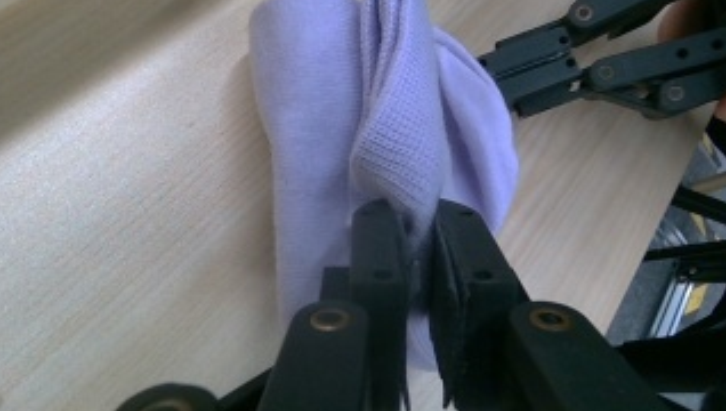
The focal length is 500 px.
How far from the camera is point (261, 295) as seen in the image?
0.145 meters

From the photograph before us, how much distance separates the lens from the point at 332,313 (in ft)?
0.227

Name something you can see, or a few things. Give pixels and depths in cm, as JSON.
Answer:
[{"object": "sock", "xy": [382, 119], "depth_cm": 9.1}]

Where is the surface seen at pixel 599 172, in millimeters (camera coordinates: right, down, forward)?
(106, -15, 222)

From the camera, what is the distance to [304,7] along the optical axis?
0.104 metres

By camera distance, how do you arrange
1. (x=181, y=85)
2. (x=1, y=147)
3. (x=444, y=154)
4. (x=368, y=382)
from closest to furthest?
(x=368, y=382)
(x=444, y=154)
(x=1, y=147)
(x=181, y=85)

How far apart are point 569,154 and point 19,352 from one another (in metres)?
0.206

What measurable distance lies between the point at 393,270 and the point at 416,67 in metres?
0.039

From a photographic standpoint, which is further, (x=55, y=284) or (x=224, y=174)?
(x=224, y=174)

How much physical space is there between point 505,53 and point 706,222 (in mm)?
1846

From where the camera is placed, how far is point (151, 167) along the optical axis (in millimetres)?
136

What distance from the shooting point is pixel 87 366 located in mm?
122

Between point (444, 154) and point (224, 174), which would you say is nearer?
point (444, 154)

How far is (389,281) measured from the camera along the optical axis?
0.074m

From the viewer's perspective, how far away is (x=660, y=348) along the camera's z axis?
1.567 ft

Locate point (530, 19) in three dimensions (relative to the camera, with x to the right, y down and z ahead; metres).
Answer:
(0.074, -0.082, 0.218)

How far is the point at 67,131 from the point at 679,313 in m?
1.692

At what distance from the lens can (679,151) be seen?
253 millimetres
